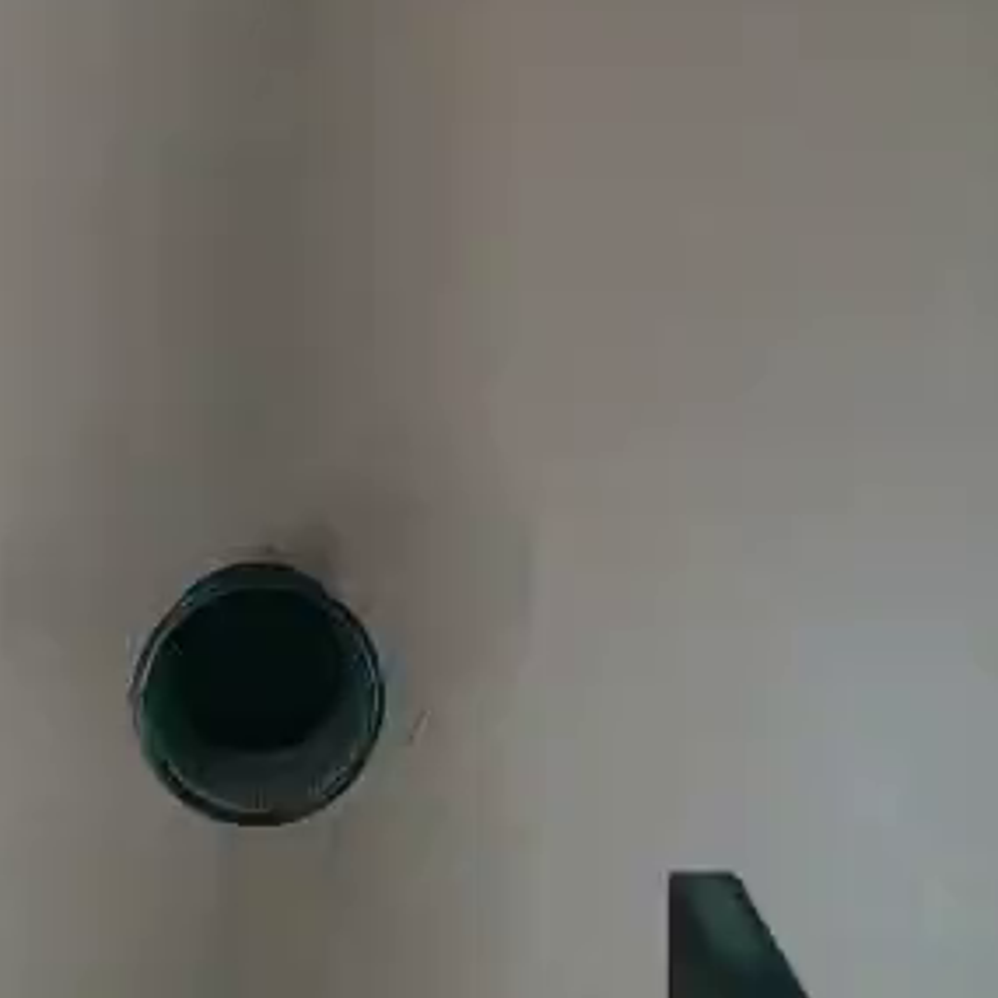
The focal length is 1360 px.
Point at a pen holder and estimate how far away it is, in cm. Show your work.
Position in the image: (260, 691)
Edge pixels: (170, 611), (346, 787)
Span in pixels = √((346 − 170)² + (787 − 611)²) = 249 px
Real span ≈ 9.5 cm
Depth = focal length × real span ÷ span in pixels = 1360 × 9.5 ÷ 249 = 51.9 cm
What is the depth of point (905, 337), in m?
0.599
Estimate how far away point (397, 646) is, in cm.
58.1
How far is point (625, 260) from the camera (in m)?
0.594
